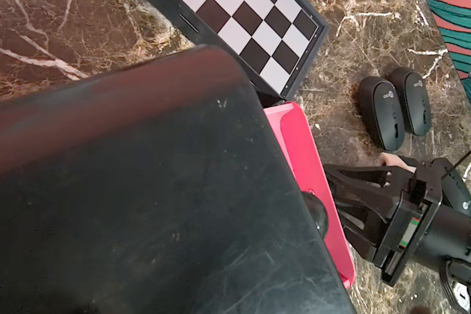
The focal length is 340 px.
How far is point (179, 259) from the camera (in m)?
0.113
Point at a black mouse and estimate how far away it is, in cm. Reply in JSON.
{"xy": [379, 106], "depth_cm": 42.4}
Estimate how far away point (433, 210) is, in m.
0.271
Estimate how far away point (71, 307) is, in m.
0.097
